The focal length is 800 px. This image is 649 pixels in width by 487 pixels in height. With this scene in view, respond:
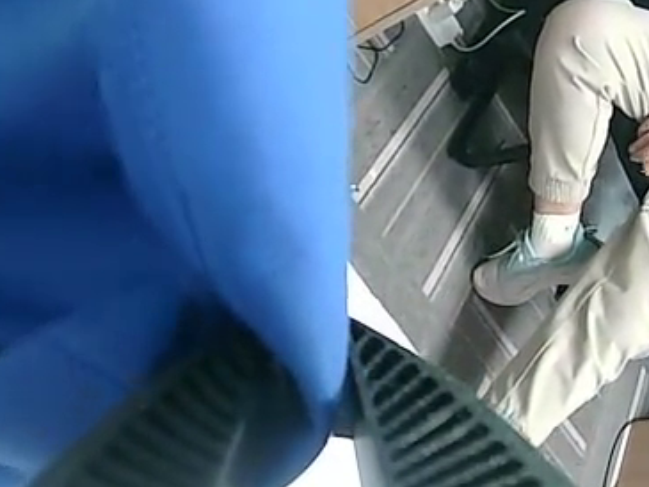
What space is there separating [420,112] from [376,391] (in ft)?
5.02

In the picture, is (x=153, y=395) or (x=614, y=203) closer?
(x=153, y=395)

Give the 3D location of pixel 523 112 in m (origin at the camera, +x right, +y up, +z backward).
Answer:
(0.436, 0.286, -1.728)

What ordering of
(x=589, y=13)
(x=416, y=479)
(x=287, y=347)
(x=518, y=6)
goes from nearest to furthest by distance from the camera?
1. (x=416, y=479)
2. (x=287, y=347)
3. (x=589, y=13)
4. (x=518, y=6)

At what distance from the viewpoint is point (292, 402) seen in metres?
0.12

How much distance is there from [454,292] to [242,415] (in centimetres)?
144.4

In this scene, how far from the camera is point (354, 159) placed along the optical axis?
4.731 ft

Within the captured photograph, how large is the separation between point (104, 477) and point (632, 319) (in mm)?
1305

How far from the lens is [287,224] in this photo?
11.2 cm

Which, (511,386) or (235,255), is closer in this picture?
(235,255)

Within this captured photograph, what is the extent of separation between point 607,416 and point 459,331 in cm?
48.0

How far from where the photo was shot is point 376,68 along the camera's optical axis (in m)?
1.55

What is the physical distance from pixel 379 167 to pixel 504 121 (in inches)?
16.01

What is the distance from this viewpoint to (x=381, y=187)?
146.6cm

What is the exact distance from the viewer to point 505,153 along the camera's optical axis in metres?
1.56

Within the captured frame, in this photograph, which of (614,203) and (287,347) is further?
(614,203)

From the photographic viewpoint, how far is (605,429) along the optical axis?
1.73 meters

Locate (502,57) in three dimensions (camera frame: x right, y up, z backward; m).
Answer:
(0.386, 0.404, -1.712)

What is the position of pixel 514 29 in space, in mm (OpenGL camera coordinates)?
(400, 451, -1657)

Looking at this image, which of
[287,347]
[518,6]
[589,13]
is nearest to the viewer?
[287,347]

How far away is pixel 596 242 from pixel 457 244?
0.886 feet

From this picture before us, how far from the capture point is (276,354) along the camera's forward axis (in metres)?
0.12

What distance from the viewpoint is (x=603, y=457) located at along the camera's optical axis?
1.70 meters
